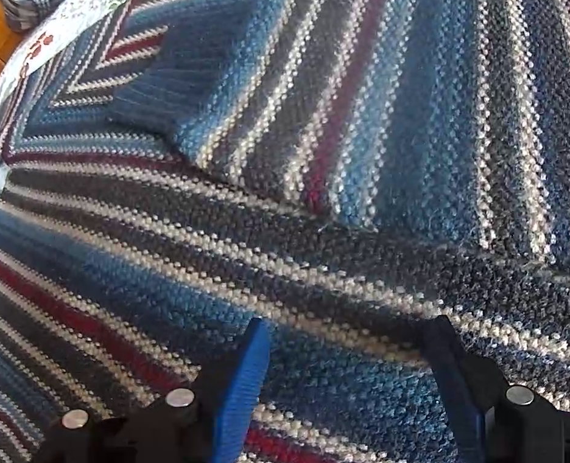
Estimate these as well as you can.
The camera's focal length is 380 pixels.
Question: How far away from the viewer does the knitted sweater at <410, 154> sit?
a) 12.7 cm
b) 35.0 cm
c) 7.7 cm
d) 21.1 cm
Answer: a

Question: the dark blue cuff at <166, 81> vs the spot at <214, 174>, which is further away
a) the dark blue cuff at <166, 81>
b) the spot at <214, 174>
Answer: a

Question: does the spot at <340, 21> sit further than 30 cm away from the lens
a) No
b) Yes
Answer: a

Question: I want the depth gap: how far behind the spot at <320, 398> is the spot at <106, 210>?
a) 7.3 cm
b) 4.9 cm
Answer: a

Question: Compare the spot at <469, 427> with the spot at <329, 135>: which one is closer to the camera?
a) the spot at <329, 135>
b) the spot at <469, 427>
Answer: b

